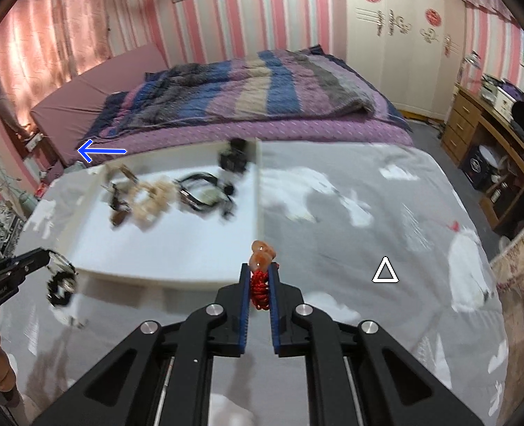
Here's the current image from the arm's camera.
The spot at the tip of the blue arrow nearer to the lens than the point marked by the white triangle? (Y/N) N
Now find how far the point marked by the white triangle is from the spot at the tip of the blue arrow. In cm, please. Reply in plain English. Measured point to point, the spot at the tip of the blue arrow and the point marked by the white triangle are 171.0 centimeters apart.
